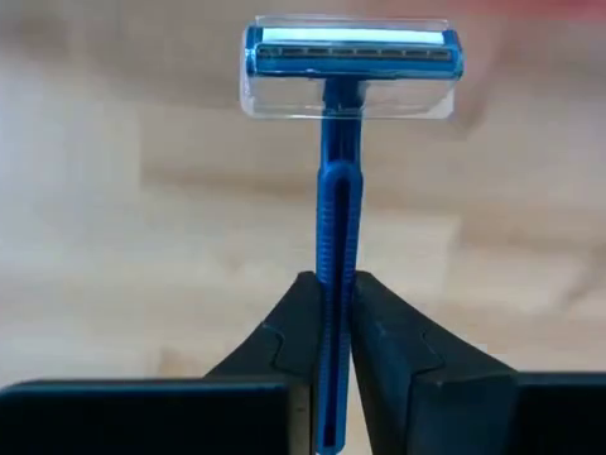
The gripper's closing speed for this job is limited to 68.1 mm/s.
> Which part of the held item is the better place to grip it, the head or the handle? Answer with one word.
Handle
> Along the viewing direction, how far away is the spot at pixel (577, 123) in centimeters? No need to be exact.
19 cm.
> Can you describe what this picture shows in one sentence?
A dark two-fingered gripper holds a blue disposable razor with a clear cover on its head, above a blurry, light wood-like surface.
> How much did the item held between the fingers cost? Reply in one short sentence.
I can't tell its price from the photo.
> How far is the spot at pixel (474, 125) from where the picture was taken in centimeters? No need to be exact.
19 cm.
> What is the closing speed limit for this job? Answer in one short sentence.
The closing speed limit is 68.1 mm/s.
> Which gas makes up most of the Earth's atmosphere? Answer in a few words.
Nitrogen gas
> Which is further off, the spot at pixel (152, 118) or the blue razor at (340, 190)?
The spot at pixel (152, 118).
